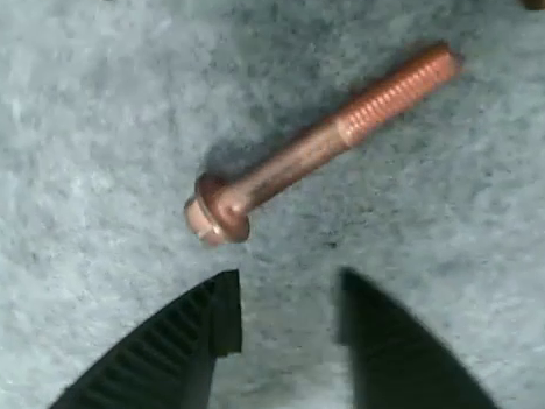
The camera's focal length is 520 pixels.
(1) Depth-wise, how much farther is the surface at x=318, y=275 than the surface at x=217, y=332 (millimetres)? Digits only.
Solution: 52
(2) Estimate how far from the lens the copper bolt at x=320, y=143 is. I need it in millimetres. Digits only.
Solution: 125
(3) need distance the surface at x=326, y=248 to the copper bolt at x=320, y=143
I need it in millimetres. Digits only.
Solution: 45
(4) Who's closer to the camera, the surface at x=459, y=275 or the surface at x=402, y=396?
Solution: surface at x=402, y=396
